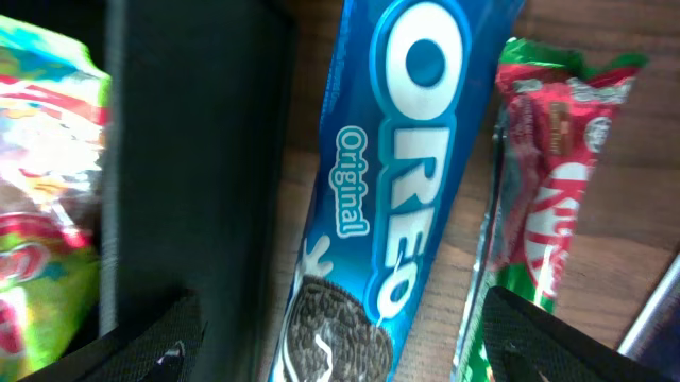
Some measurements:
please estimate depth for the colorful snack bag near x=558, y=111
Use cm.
About 9 centimetres
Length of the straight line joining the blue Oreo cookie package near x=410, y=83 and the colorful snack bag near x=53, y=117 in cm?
About 12 centimetres
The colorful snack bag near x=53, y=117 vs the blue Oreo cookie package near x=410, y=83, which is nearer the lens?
The blue Oreo cookie package
